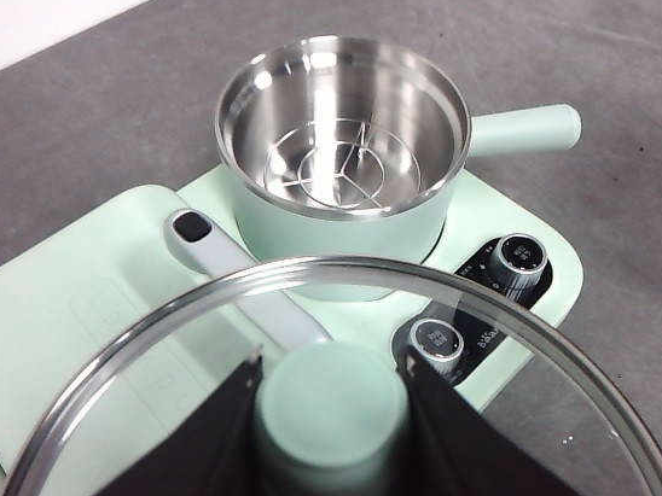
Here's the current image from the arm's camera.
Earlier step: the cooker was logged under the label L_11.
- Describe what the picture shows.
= A gripper holds a clear glass lid by its green knob above a mint-green cooking appliance with two control knobs and a metal-lined pot with a wire rack inside.
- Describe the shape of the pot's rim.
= The pot's rim is round.
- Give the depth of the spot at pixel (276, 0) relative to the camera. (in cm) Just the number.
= 65.3
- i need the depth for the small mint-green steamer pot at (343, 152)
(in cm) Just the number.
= 40.2
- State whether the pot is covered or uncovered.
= Uncovered
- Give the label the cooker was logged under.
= L_11
